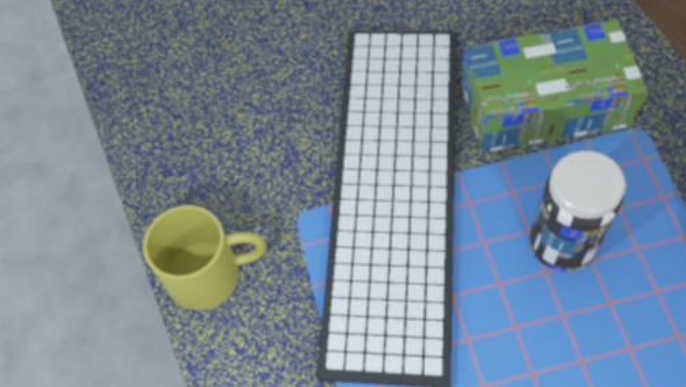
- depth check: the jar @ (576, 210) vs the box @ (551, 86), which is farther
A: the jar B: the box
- B: the box
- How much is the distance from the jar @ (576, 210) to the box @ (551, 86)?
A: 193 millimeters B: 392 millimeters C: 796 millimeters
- A: 193 millimeters
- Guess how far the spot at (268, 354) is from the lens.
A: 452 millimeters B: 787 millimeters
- B: 787 millimeters
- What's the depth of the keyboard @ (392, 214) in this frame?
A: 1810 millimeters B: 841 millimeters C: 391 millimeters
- B: 841 millimeters
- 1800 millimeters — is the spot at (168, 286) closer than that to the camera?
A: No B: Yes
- B: Yes
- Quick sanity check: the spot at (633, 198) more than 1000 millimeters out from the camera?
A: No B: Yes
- A: No
